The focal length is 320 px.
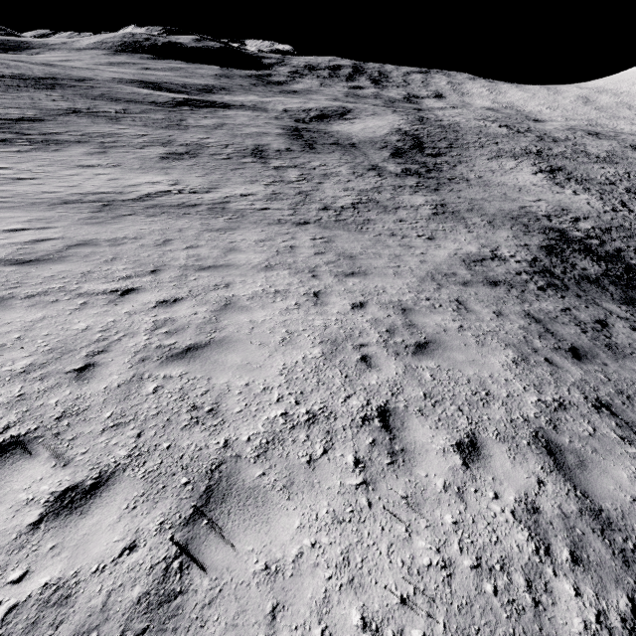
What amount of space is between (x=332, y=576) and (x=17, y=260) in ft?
31.4

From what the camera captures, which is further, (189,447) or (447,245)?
(447,245)

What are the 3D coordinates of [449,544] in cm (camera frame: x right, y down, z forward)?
(116, 198, 279)

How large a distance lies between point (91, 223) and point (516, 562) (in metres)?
13.9

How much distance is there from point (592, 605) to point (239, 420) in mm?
3539

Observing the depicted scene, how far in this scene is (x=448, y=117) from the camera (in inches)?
2751

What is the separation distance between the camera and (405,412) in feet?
14.1

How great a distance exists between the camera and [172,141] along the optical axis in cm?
3005

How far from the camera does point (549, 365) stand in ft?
21.0

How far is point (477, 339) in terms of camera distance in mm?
6848

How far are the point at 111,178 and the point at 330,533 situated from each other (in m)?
22.0

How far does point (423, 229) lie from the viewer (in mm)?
17875

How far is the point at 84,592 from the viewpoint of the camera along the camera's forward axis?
2246 mm

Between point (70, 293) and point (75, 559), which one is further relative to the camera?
point (70, 293)

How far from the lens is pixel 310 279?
8703 mm

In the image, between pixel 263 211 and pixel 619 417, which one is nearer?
pixel 619 417

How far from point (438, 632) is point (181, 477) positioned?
2.43m

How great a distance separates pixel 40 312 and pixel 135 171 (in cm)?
1901

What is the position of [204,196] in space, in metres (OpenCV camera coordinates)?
(-6.18, -6.61, 17.27)

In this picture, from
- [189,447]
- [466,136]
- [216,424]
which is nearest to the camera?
[189,447]

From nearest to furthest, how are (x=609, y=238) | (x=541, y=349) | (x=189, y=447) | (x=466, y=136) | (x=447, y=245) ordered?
(x=189, y=447)
(x=541, y=349)
(x=447, y=245)
(x=609, y=238)
(x=466, y=136)

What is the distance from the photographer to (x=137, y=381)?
4.25 meters

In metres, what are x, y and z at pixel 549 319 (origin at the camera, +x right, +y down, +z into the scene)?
(6.62, 0.04, 9.12)
